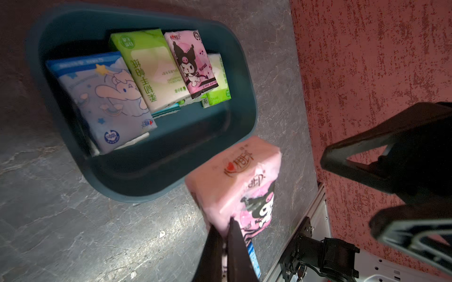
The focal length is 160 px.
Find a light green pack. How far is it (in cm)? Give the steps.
Position in the image: (143, 47)
Opposite edges: (131, 74), (171, 55)
Size in the image = √((171 − 131)² + (74 − 55)²) = 44 px
Real size ≈ 4.8 cm
Depth = focal length × real size / size in the image = 160 × 4.8 / 44 = 17.5 cm
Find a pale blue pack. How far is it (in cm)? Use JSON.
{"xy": [94, 77], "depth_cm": 13.0}
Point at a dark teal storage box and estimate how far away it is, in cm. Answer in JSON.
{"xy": [135, 173], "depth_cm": 19.5}
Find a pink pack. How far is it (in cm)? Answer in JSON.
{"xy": [184, 41], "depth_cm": 19.1}
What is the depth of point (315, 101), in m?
0.635
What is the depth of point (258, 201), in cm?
9.6
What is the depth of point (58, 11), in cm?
11.5
